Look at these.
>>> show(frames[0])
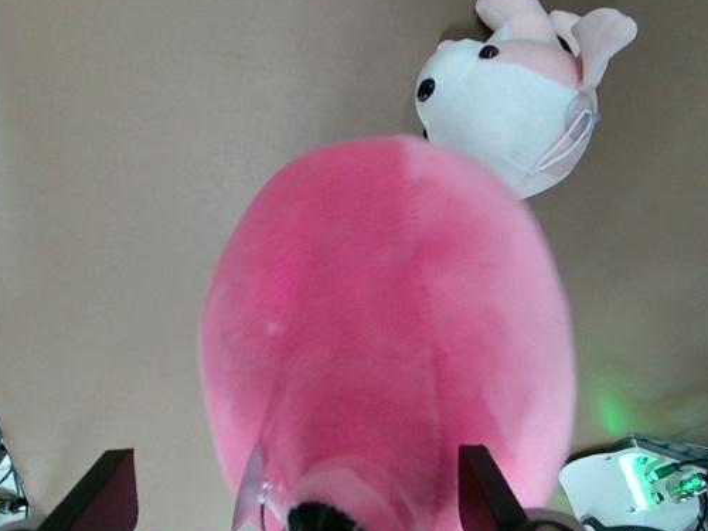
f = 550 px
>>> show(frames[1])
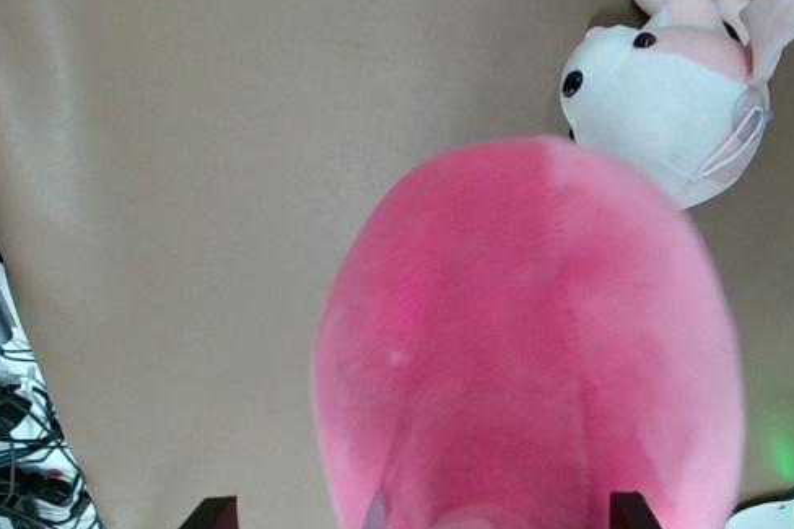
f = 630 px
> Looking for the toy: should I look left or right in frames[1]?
right
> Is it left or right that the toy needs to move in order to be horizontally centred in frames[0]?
left
